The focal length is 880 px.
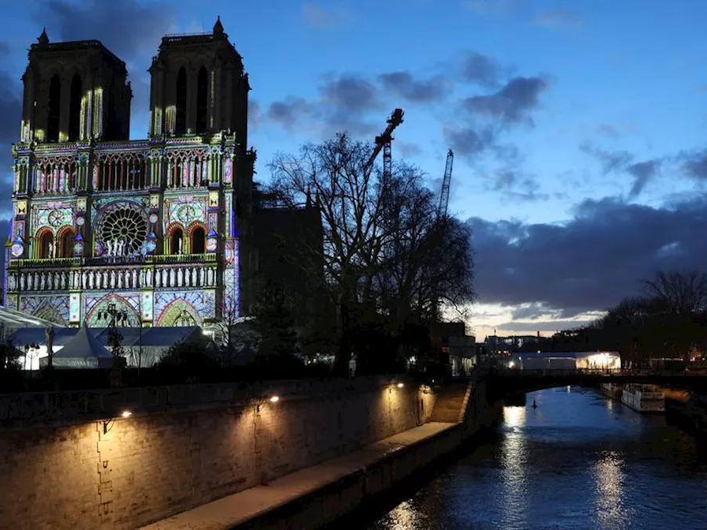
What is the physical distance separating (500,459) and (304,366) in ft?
39.3

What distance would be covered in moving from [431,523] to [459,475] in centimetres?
1100

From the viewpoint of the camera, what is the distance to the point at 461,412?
181 ft

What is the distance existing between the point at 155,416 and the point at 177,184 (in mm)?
59657

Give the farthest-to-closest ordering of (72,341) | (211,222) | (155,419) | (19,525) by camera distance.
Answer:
(211,222) → (72,341) → (155,419) → (19,525)

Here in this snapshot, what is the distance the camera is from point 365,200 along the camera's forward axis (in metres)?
48.4

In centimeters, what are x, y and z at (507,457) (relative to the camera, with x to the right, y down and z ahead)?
(840, 1046, 4727)

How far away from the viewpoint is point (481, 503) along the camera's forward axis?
33.1 m

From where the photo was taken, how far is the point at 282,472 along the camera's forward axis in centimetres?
3064

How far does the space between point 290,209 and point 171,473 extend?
27.5m

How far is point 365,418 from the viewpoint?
1642 inches

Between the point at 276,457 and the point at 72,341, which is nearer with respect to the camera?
the point at 276,457

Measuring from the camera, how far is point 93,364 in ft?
144

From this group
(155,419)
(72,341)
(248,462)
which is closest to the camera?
(155,419)

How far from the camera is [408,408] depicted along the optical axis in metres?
51.0

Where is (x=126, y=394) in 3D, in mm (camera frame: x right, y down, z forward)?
(-5492, 3149, 21570)

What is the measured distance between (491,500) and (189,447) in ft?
46.1

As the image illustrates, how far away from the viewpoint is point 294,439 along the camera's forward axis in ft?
106

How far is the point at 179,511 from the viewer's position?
929 inches

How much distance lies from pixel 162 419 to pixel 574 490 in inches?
776

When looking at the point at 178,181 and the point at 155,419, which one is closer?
the point at 155,419

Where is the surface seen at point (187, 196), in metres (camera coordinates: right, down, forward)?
(-14.98, -6.17, 80.07)

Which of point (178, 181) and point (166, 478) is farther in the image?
point (178, 181)
